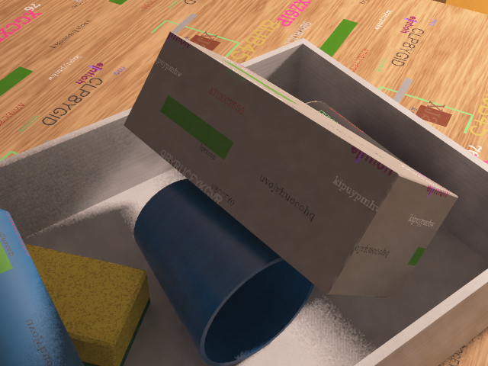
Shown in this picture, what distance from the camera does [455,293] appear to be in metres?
0.382

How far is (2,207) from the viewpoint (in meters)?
0.468

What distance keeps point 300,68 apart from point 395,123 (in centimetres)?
11.1

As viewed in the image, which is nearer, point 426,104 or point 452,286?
point 452,286

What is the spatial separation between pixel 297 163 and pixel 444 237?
0.635 ft

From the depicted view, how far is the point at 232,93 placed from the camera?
0.408 metres

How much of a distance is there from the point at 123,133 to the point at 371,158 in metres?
0.222

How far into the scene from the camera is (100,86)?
64.0 cm

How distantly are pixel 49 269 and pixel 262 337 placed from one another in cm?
14.5

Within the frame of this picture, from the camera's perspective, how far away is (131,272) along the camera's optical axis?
1.425 ft

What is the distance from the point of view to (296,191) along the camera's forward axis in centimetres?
36.7

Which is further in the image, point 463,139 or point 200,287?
point 463,139

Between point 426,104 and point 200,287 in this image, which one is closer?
point 200,287

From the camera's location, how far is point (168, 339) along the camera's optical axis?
0.439m

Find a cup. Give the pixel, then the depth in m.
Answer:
(212,269), 0.380 m

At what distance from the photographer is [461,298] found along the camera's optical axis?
1.248 feet

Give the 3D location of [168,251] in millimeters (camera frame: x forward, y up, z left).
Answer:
(406, -41, 46)

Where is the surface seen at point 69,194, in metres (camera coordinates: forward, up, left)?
(0.501, -0.009, 0.131)
